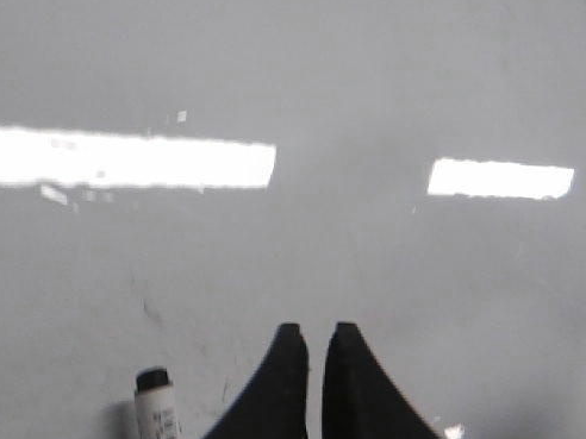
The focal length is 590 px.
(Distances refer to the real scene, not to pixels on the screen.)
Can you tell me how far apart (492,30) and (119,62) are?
0.319 metres

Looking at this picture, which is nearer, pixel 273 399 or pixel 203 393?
pixel 273 399

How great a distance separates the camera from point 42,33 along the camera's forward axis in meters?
0.291

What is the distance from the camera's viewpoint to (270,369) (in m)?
0.094

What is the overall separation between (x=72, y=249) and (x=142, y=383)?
7.0 centimetres

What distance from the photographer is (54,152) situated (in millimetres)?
279

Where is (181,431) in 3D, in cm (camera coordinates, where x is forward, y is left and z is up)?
(27.3, 5.0, -9.5)

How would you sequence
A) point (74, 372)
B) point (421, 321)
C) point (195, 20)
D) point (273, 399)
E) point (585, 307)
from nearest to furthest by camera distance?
point (273, 399)
point (74, 372)
point (195, 20)
point (421, 321)
point (585, 307)

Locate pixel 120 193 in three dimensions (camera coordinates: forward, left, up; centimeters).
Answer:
(28.9, 8.3, 1.3)

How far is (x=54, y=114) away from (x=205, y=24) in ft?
0.344

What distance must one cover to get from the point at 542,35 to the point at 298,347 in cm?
51.0

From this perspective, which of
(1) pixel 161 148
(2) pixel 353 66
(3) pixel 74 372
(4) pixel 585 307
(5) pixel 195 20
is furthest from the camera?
(4) pixel 585 307

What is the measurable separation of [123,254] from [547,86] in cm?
39.7

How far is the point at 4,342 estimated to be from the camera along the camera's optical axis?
24.8 centimetres

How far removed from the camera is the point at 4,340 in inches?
9.76

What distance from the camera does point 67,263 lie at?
0.268m

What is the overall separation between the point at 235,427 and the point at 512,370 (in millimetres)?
354

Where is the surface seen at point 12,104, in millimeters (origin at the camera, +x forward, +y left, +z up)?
(276, 128, 53)

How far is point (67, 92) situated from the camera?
29.0 centimetres

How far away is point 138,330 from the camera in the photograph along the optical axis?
0.275 meters

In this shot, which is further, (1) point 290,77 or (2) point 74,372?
(1) point 290,77

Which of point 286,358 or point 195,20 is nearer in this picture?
point 286,358

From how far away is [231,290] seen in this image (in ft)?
0.998
